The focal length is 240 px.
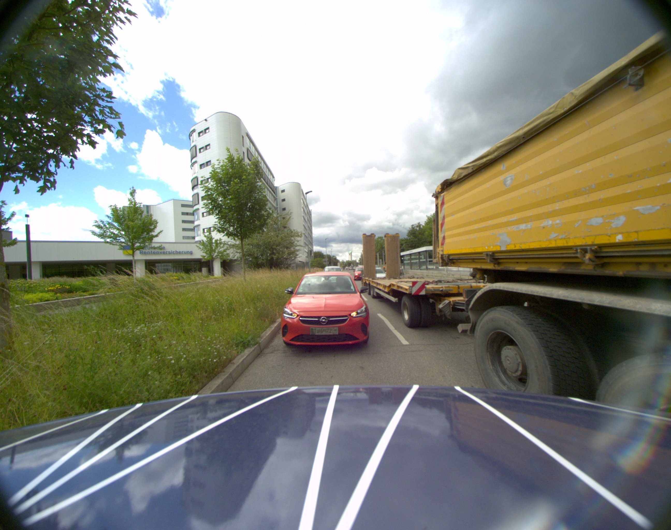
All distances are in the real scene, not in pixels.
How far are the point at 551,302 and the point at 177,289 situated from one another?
884 cm

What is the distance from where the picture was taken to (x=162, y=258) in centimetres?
3418

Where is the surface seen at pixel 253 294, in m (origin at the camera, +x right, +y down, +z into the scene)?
(-2.63, 0.86, 7.47)

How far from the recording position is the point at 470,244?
2.67 meters

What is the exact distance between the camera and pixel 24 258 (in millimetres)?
27410

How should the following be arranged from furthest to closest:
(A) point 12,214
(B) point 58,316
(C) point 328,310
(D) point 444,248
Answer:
(A) point 12,214
(B) point 58,316
(C) point 328,310
(D) point 444,248

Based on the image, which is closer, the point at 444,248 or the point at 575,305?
the point at 575,305

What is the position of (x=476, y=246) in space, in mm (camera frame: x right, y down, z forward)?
(1525, -233, 2570)

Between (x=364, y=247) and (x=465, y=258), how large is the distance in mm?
11629

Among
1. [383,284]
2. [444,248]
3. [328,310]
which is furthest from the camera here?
[383,284]

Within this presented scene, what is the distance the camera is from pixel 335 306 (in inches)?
179

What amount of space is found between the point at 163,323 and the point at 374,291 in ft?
24.4

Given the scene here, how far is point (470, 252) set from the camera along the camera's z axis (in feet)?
8.83

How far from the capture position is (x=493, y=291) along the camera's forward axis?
2881mm

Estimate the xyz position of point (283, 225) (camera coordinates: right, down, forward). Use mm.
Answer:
(-4869, -3837, 21543)

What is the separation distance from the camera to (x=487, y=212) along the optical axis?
238cm

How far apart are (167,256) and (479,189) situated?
136ft

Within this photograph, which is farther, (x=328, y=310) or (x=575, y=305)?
(x=328, y=310)

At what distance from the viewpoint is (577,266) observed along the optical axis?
58.9 inches

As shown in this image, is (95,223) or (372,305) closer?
(372,305)

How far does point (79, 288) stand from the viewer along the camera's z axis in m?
12.6

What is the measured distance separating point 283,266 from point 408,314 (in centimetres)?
1789

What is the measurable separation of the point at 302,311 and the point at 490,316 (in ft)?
9.56
